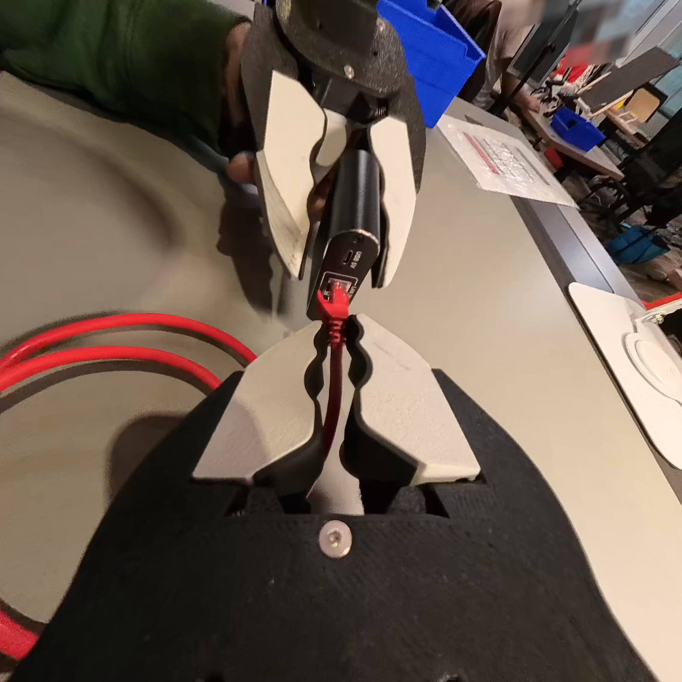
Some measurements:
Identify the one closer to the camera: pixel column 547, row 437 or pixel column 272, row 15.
Of the two, pixel column 547, row 437 and pixel column 272, row 15, the one nearest the camera is pixel column 272, row 15.
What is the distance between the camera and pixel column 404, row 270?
The depth of pixel column 404, row 270 is 271 mm.
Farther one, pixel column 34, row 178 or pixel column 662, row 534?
Of pixel column 34, row 178 and pixel column 662, row 534, the camera is farther from pixel column 662, row 534.
